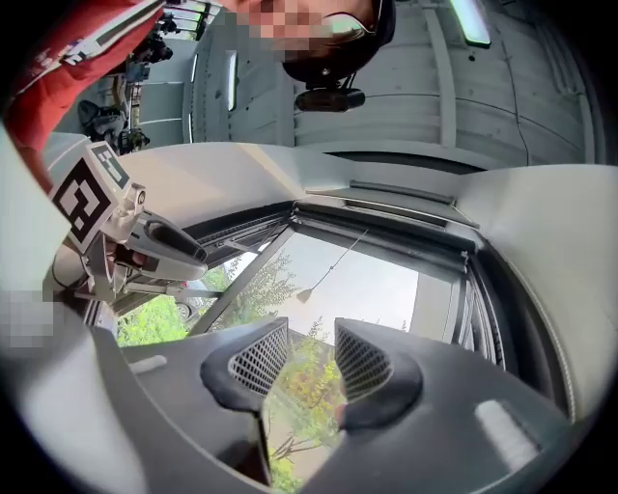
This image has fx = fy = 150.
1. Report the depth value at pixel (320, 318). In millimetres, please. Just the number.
392
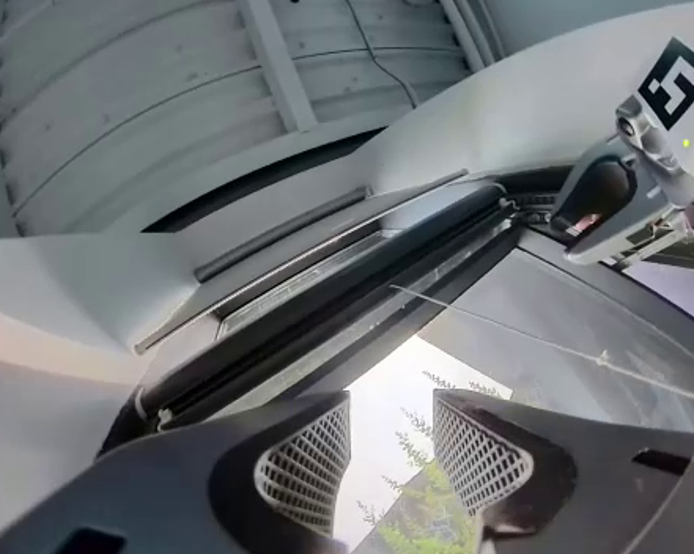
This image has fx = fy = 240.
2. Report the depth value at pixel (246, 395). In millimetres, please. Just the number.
270
